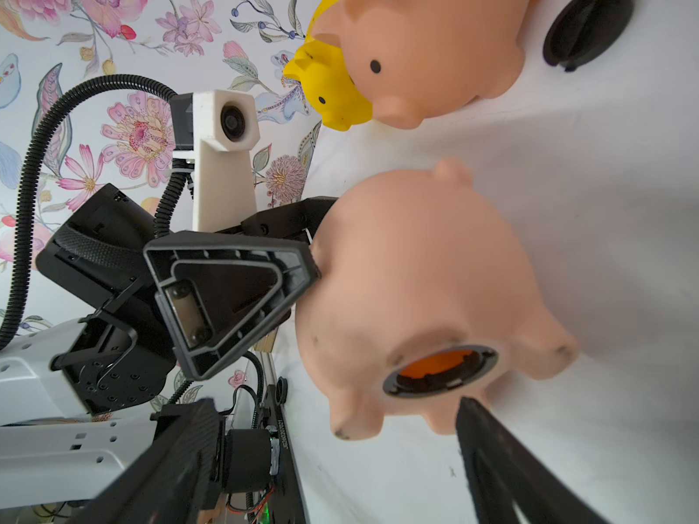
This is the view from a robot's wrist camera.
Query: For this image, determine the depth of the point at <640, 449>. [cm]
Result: 10.4cm
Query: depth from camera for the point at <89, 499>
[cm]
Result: 26.0cm
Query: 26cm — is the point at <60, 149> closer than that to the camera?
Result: no
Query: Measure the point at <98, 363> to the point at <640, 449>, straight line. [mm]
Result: 283mm
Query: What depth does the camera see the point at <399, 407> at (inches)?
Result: 4.7in
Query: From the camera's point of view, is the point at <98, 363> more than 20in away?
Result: no
